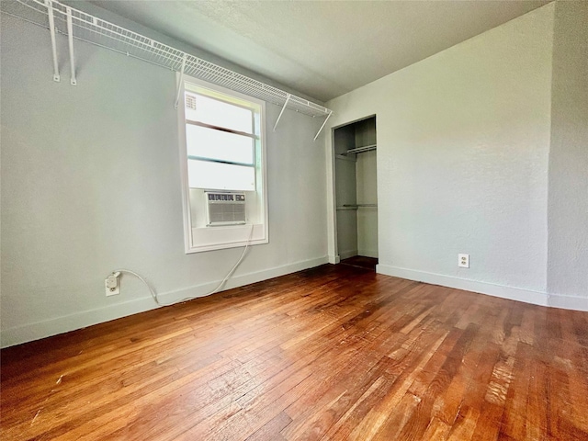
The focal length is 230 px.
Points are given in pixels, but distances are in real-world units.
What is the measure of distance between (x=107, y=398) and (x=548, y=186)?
10.1ft

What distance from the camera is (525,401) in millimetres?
939

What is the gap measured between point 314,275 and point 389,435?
2053 millimetres

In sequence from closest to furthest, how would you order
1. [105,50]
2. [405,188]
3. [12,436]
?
[12,436], [105,50], [405,188]

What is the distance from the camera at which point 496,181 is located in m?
2.05

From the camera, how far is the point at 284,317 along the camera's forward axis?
5.75 ft

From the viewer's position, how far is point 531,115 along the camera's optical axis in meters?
1.87

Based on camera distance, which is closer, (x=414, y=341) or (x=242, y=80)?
(x=414, y=341)

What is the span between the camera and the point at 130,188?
185 cm

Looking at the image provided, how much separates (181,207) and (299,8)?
182cm

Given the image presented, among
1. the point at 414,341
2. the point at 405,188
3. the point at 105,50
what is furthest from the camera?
the point at 405,188

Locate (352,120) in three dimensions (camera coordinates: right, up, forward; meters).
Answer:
(0.77, 1.31, 3.09)

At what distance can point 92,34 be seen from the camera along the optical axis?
64.9 inches

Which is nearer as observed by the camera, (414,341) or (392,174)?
(414,341)

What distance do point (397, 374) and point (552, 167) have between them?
2007 millimetres

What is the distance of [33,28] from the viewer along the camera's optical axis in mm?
1492

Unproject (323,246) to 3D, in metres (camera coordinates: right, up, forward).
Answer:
(0.44, -0.38, 3.43)

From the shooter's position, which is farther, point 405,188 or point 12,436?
point 405,188

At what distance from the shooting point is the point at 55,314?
1566 mm

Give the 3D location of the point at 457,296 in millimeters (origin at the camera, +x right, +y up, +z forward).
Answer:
(1454, -676, 2090)

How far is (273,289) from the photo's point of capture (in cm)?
237

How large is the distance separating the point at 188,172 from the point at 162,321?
1.27m

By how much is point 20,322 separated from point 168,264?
88cm
